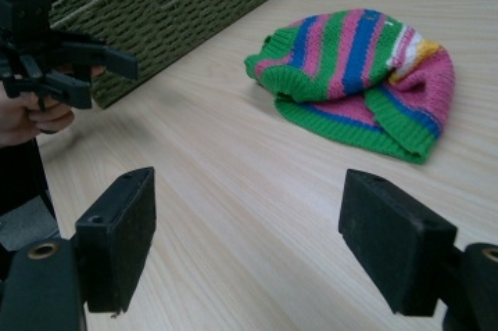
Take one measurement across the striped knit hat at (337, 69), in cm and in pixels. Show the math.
Actual size ≈ 16.4 cm
Endpoints: (263, 45), (448, 106)
Size in pixels = √((448 - 263)² + (106 - 45)²) = 195 px
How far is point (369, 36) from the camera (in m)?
0.244
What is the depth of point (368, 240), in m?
0.085
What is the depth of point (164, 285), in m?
0.200
